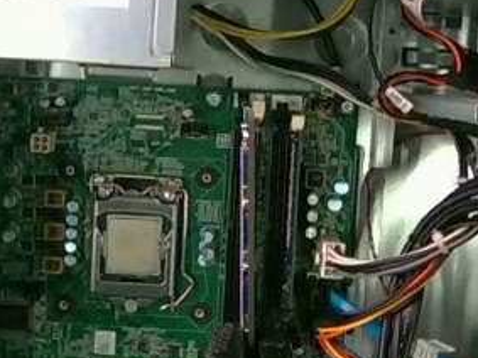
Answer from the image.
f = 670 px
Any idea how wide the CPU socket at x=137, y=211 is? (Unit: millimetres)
48mm
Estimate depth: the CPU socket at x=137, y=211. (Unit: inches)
14.2in
